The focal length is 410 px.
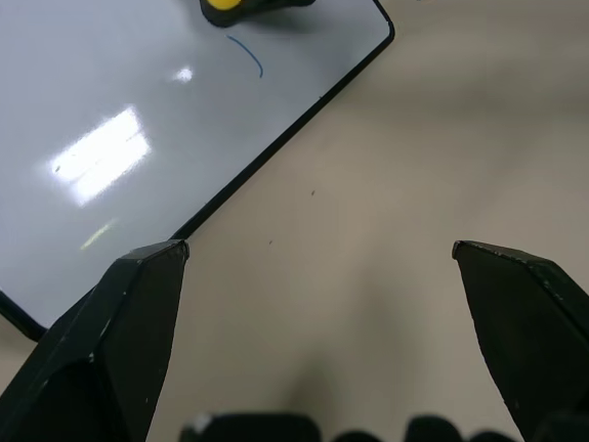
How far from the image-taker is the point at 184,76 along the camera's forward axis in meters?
0.18

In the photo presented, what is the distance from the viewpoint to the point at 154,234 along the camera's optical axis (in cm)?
16.1

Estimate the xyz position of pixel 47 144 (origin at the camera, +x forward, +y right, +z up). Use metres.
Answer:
(0.146, -0.090, 0.028)

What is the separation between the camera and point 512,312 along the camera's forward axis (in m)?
0.08

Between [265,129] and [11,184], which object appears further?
[265,129]

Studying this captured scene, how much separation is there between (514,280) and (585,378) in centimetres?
2.2

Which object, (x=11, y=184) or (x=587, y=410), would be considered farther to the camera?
(x=11, y=184)

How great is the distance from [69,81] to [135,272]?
120 mm

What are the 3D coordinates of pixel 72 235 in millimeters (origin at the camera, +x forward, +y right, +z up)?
(144, -80, -5)

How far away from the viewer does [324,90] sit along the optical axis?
235mm

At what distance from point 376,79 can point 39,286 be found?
21.6 centimetres

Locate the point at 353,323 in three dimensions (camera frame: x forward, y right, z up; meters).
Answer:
(0.152, 0.022, -0.039)

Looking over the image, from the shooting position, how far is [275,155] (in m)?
0.21

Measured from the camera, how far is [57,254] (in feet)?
0.46

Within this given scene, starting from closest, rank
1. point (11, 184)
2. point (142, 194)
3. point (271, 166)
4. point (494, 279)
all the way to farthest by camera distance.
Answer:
point (494, 279)
point (11, 184)
point (142, 194)
point (271, 166)

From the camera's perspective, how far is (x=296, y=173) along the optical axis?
203 millimetres

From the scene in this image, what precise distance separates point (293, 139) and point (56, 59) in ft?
0.37

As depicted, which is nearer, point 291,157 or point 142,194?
point 142,194

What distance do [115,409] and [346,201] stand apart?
0.15 m

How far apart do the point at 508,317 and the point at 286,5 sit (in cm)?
17.8

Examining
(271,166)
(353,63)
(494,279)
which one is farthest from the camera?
(353,63)

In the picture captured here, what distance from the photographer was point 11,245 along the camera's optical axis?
0.438 ft

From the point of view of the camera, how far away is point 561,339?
2.61 inches
